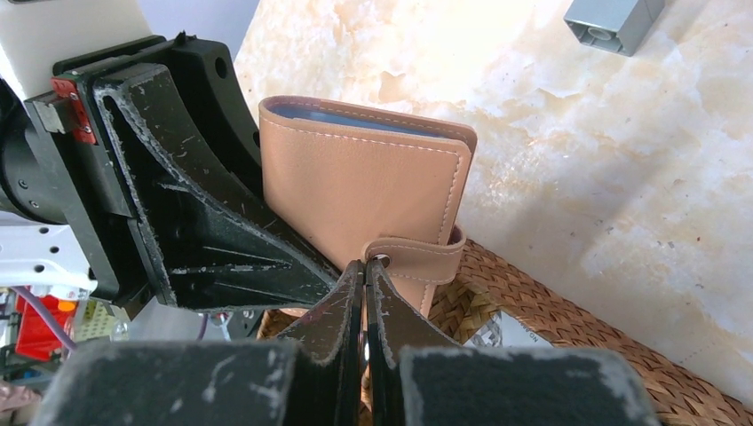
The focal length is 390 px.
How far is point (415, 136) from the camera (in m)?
0.123
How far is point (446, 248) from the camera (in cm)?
14.0
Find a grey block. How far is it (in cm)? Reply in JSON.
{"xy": [610, 24], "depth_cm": 19.1}
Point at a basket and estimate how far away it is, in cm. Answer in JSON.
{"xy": [493, 287], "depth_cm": 18.6}
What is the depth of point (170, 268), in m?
0.152
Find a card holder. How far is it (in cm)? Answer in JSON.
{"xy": [364, 166], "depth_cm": 12.8}
